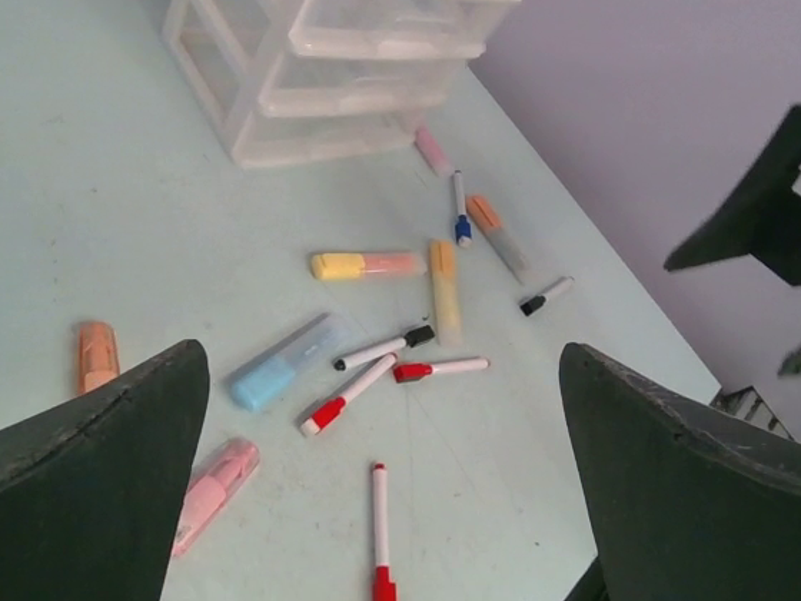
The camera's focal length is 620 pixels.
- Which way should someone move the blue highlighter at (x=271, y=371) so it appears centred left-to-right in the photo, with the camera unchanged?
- right
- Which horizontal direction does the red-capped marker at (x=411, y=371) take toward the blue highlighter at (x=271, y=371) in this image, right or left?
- left
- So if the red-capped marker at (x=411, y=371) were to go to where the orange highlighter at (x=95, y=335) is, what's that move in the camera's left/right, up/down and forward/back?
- left by 20.7 cm, up by 3.9 cm, back by 11.8 cm
